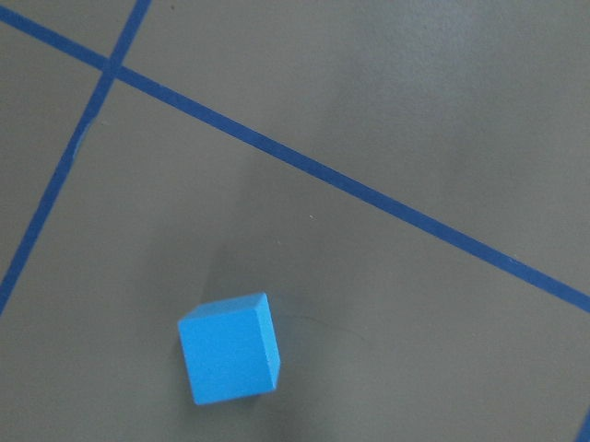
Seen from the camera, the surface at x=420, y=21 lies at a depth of 29.8cm.
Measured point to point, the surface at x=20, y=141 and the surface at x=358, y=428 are 31.8cm apart.
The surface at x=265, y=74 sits 30.1cm from the camera.
